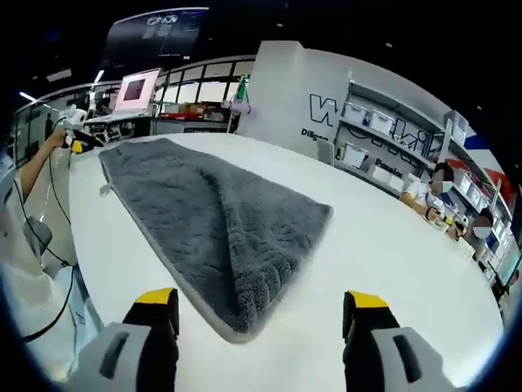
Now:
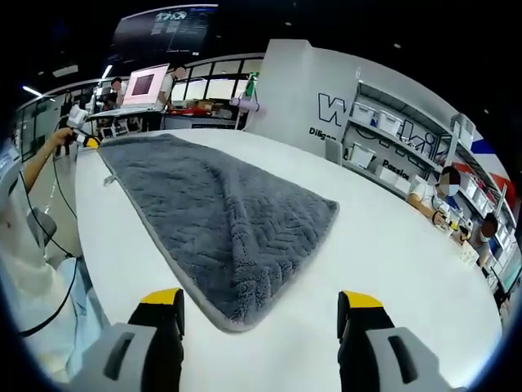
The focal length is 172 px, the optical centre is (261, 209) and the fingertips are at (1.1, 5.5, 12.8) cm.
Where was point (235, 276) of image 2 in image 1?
[235, 288]
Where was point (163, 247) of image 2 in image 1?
[167, 260]
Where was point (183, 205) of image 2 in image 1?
[182, 215]
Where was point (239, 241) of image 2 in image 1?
[234, 251]
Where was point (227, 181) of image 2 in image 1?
[223, 188]
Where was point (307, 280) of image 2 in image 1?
[304, 285]
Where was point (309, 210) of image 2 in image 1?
[302, 215]
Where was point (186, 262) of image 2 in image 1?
[191, 275]
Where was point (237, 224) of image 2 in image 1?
[232, 232]
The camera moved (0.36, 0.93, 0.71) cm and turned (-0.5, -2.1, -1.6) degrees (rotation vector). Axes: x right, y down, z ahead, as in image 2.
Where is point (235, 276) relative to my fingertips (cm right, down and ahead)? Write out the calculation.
Same point in image 1: (235, 288)
Lens distortion: small
Corrected for the turn = (235, 288) rotated by (0.5, 2.1, 1.6) degrees = (239, 285)
Shift in y = 285 − 276 = 9 px, too small to triangulate
Depth by eye ≈ 14.9 cm
Right of the camera ≈ -2.3 cm
Down from the camera ≈ 6.1 cm
Offset = (right, down, depth) − fingertips = (-2.3, 6.1, 14.9) − (1.1, 5.5, 12.8) = (-3.4, 0.6, 2.1) cm
Would the fingertips close on that exact spot? no
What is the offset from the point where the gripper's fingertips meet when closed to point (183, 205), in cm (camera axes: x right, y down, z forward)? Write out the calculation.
Same point in image 1: (182, 215)
Lens distortion: small
Corrected for the turn = (182, 215) rotated by (0.5, 2.1, 1.6) degrees = (189, 211)
Shift in x = 189 − 183 = 6 px, too small to triangulate
Depth by eye ≈ 23.0 cm
Right of the camera ≈ -11.1 cm
Down from the camera ≈ -0.7 cm
Offset = (right, down, depth) − fingertips = (-11.1, -0.7, 23.0) − (1.1, 5.5, 12.8) = (-12.2, -6.2, 10.2) cm
Would the fingertips close on that exact spot? no
